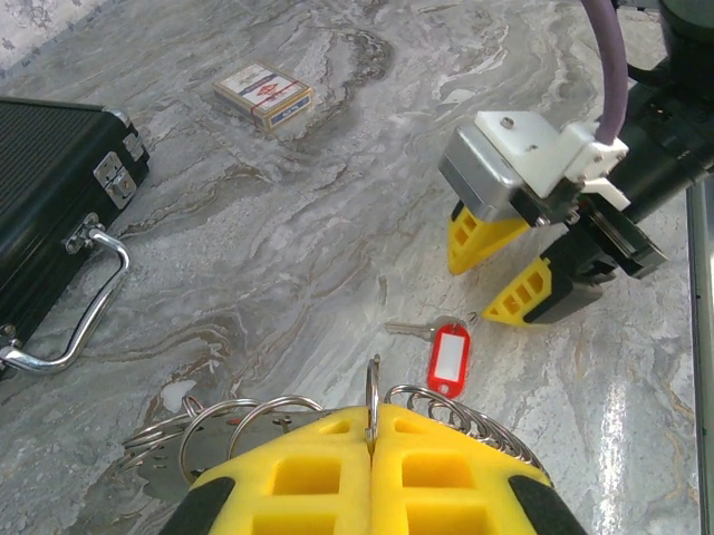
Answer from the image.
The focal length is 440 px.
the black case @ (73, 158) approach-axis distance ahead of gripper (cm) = 24.0
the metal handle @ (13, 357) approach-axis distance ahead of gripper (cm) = 14.1
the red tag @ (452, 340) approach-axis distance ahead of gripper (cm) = 16.2
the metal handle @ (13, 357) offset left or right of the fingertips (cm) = 21.3 to the left
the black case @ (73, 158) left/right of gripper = left
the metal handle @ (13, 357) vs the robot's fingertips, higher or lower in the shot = higher
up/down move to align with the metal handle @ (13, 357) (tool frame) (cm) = 8.9 down
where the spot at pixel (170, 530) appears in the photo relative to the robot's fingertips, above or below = below
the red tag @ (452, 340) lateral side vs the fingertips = right
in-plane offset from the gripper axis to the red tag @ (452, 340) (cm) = 5.4 to the right; 8.9 down
